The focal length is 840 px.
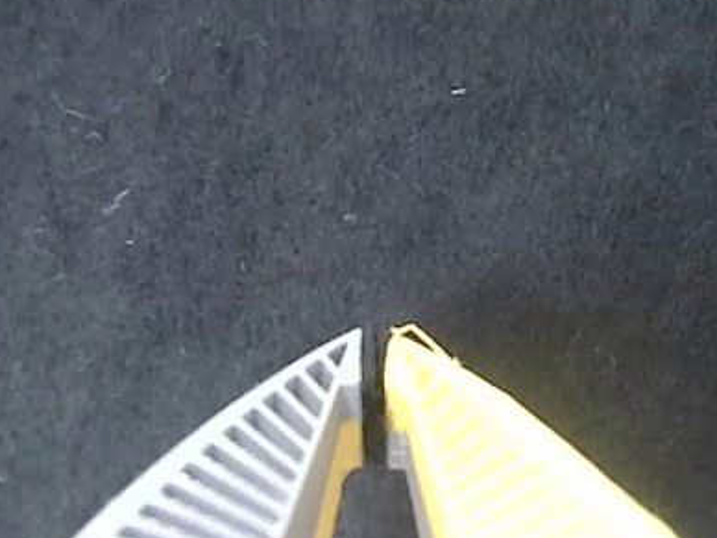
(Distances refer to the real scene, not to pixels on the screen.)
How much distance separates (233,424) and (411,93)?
0.070 metres

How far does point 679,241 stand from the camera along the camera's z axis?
0.479 ft

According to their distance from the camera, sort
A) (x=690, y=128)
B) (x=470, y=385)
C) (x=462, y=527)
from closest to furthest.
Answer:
(x=462, y=527)
(x=470, y=385)
(x=690, y=128)

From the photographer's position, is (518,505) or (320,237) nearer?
(518,505)

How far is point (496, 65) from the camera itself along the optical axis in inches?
5.83

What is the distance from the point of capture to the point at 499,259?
5.82 inches

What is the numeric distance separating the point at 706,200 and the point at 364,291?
0.206 ft

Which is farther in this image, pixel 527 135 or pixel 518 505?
pixel 527 135

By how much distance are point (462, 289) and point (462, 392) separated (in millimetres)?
36

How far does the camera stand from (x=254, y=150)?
0.151m

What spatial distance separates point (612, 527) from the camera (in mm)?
86

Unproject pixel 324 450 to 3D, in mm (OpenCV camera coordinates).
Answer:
(-4, 23, 108)

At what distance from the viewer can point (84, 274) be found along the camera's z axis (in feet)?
0.499

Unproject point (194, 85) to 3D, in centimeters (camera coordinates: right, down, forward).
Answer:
(-2.9, -3.3, 15.1)

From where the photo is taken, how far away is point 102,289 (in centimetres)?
15.2

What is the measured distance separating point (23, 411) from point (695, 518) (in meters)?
0.118

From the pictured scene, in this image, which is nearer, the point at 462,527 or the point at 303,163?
the point at 462,527

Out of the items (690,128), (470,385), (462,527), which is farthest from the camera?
(690,128)

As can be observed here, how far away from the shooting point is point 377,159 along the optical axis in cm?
14.9

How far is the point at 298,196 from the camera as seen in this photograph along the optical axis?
150mm

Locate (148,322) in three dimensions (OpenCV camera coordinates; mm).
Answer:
(-37, 9, 151)

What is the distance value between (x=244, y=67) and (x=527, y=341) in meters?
0.070

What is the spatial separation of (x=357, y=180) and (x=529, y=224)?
3.2 cm
